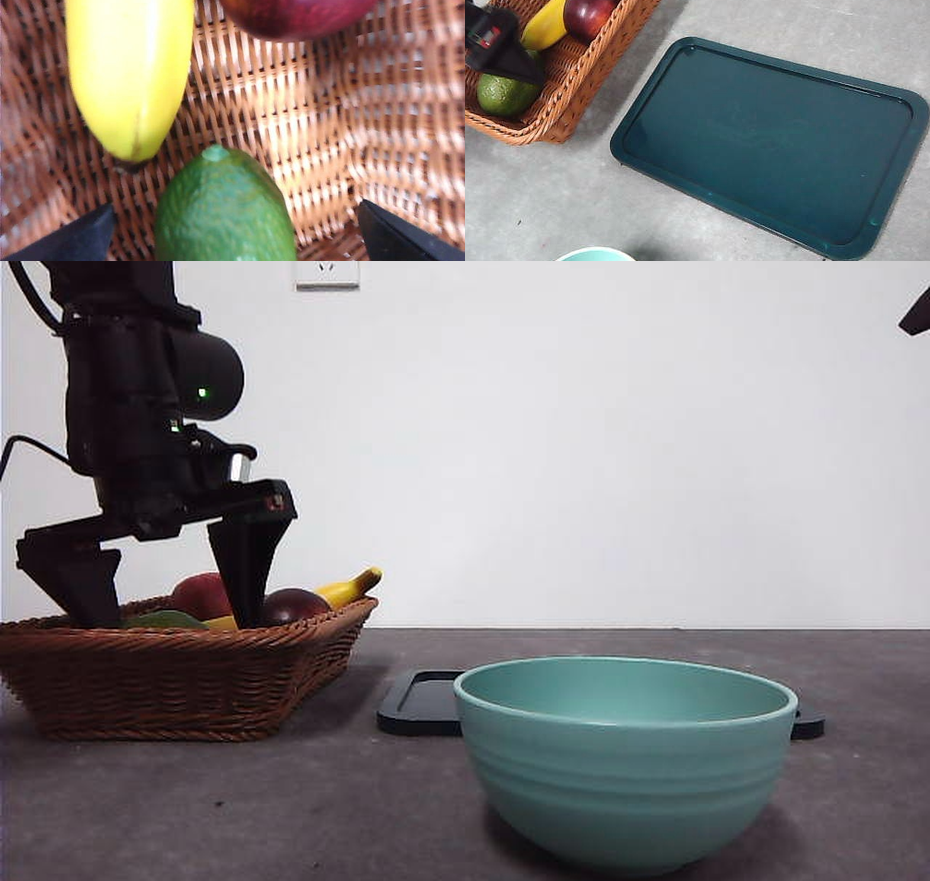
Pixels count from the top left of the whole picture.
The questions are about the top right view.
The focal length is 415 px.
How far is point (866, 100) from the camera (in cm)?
37.6
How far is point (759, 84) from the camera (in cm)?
41.8
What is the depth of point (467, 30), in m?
0.372
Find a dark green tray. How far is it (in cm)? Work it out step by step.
Location: (775, 140)
Edges: (650, 75), (900, 189)
Span in the image = sqrt((900 - 650)^2 + (189 - 75)^2) = 275 px
True span ≈ 27.4 cm
Depth = focal length * true span / span in the image = 415 * 27.4 / 275 = 41.3 cm
